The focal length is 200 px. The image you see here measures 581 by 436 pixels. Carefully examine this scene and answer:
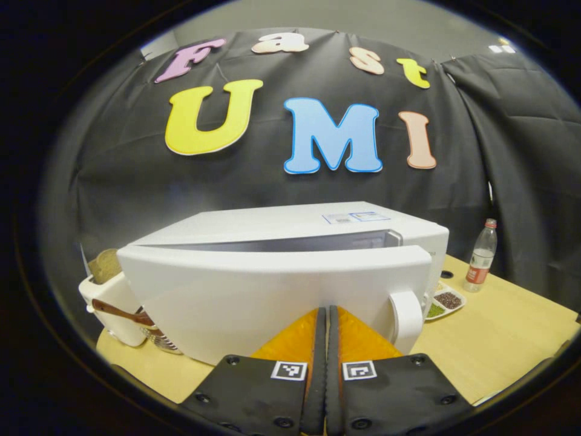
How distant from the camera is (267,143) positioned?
593mm

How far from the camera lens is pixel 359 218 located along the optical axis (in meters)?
0.264

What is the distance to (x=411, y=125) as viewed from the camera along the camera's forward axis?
62.7 cm

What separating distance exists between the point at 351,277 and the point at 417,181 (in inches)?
29.14

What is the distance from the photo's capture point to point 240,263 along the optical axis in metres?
0.146

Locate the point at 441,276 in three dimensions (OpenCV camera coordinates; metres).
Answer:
(0.470, 0.215, 0.450)

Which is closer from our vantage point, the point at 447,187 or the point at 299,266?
the point at 299,266

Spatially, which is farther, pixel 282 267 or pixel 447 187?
pixel 447 187

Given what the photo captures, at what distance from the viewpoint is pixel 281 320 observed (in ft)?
0.473

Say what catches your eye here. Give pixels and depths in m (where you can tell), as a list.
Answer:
- brown-handled utensil (120, 313)
- microwave door (268, 303): 0.143 m
- white door handle (406, 318): 0.111 m
- light wooden table (498, 339)
- white microwave oven (304, 227): 0.233 m
- red label (476, 275): 0.310 m

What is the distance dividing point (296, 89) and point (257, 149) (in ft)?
0.993

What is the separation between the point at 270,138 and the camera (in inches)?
23.24

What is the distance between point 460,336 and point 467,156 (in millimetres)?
947

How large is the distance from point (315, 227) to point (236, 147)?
492mm

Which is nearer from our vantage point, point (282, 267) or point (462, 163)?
point (282, 267)

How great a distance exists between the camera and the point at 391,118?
0.619 metres

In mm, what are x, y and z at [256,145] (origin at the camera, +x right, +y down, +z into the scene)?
(-121, -268, 588)

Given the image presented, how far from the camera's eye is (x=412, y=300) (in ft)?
0.400
